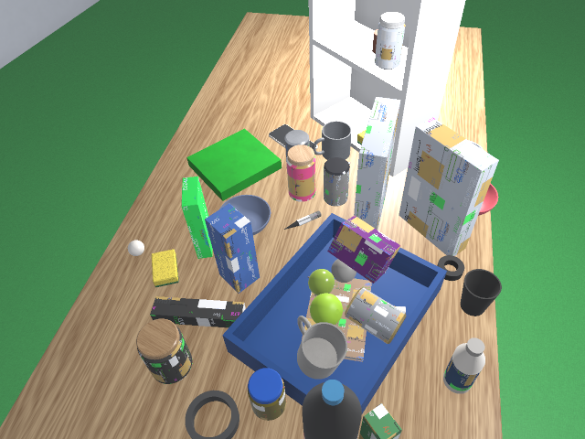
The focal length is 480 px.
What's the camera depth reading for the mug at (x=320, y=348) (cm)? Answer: It's 99.7 cm away.
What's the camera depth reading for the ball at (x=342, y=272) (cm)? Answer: It's 106.0 cm away.
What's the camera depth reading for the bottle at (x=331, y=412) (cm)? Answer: It's 66.4 cm away.
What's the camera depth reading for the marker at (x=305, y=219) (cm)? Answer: It's 124.4 cm away.
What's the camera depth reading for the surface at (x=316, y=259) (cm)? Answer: It's 117.6 cm away.
